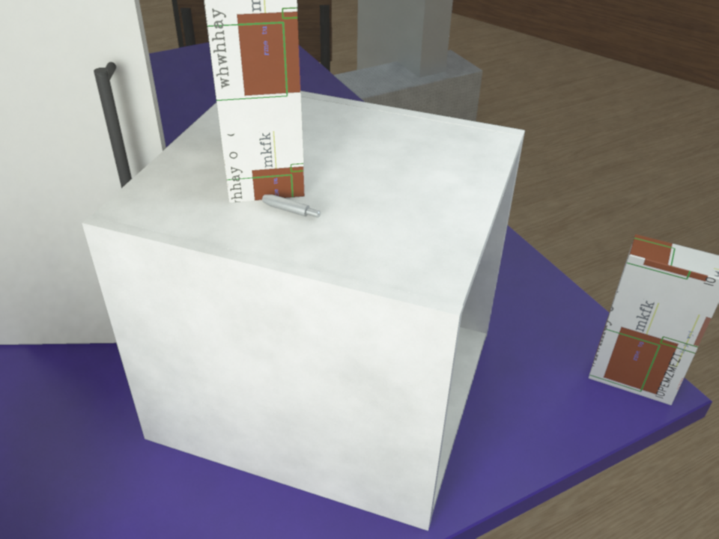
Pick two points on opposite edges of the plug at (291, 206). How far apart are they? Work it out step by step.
Physical size ≈ 4.9 cm
Opposite edges: (263, 198), (320, 214)
Apparent size = √((320 − 263)² + (214 − 198)²) = 59 px
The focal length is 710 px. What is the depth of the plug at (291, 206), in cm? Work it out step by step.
Distance from the camera = focal length × physical size / apparent size = 710 × 4.9 / 59 = 59.0 cm
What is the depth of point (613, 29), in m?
3.64
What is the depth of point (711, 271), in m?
0.65
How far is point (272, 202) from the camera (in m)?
0.55
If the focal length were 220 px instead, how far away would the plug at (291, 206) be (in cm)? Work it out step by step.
Distance from the camera = focal length × physical size / apparent size = 220 × 4.9 / 59 = 18.3 cm
